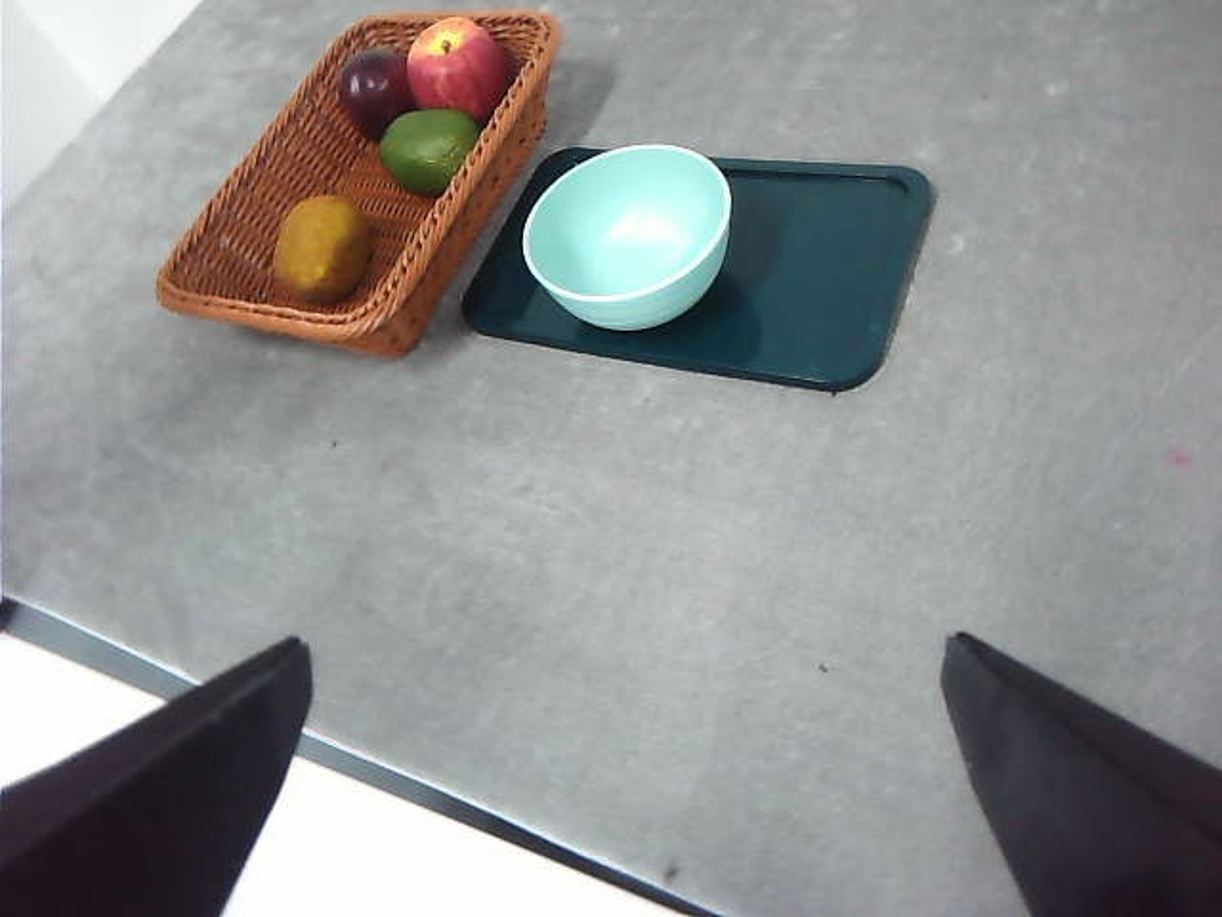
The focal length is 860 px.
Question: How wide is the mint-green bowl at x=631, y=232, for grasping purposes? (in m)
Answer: Roughly 0.119 m

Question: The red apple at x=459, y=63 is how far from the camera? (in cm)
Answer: Roughly 58.0 cm

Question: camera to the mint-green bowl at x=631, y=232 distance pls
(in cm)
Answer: Roughly 53.1 cm

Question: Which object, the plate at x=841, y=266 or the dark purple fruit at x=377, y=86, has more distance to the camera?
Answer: The dark purple fruit

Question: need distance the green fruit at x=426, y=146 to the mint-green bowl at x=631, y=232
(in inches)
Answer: Roughly 6.1 in

